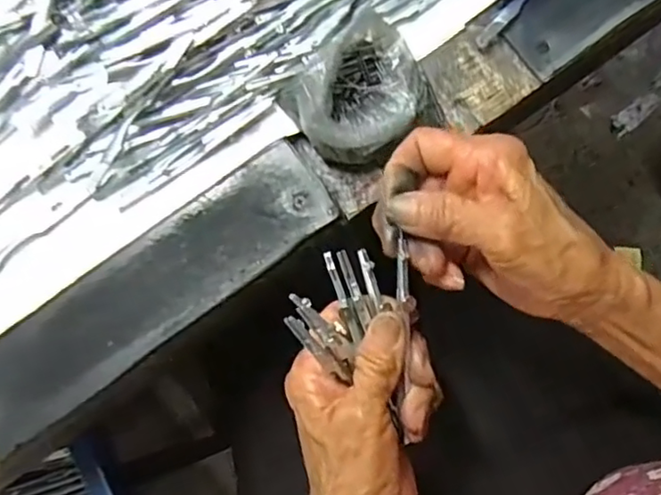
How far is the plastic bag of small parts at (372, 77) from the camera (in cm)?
33.6
